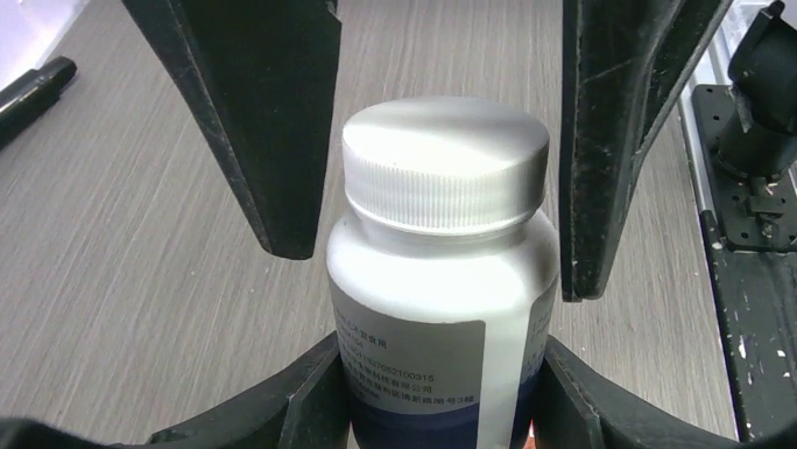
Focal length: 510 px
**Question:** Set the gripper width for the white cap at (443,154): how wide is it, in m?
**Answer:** Approx. 0.04 meters

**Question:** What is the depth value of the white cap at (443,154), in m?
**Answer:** Approx. 0.09 meters

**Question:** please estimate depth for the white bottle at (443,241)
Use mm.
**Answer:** Approx. 88 millimeters

